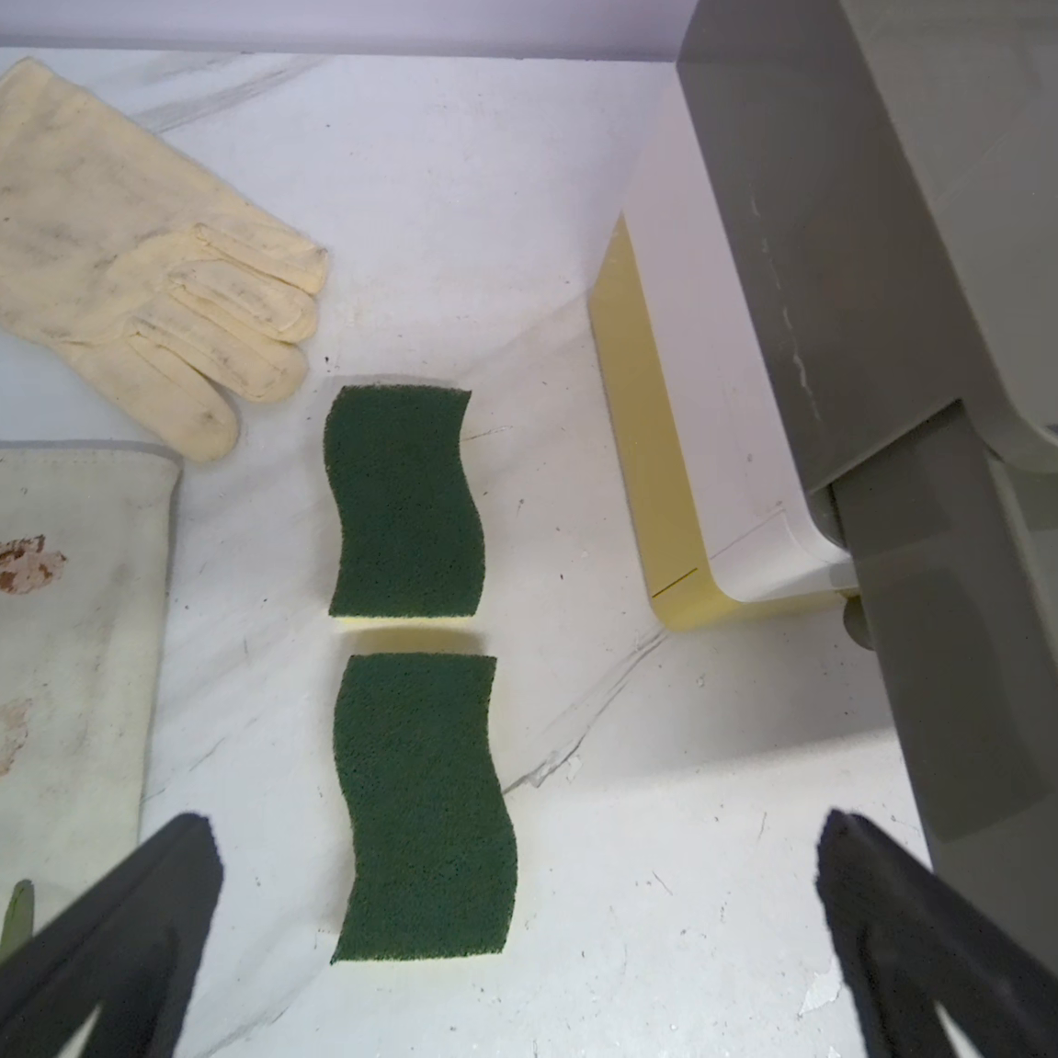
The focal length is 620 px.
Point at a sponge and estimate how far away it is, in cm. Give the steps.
Position in the image: (433, 837)
Opposite edges: (348, 806), (504, 806)
Size in pixels = 504 - 348 = 156 px
Actual size ≈ 6.5 cm
Depth = focal length · actual size / size in pixels = 620 · 6.5 / 156 = 25.8 cm
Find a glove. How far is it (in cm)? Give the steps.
Position in the image: (35, 201)
Opposite edges: (29, 339), (164, 144)
Size in pixels = √((164 - 29)² + (339 - 144)²) = 237 px
Actual size ≈ 13.5 cm
Depth = focal length · actual size / size in pixels = 620 · 13.5 / 237 = 35.3 cm
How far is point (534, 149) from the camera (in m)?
0.417
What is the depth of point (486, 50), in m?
0.460
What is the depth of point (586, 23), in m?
0.454
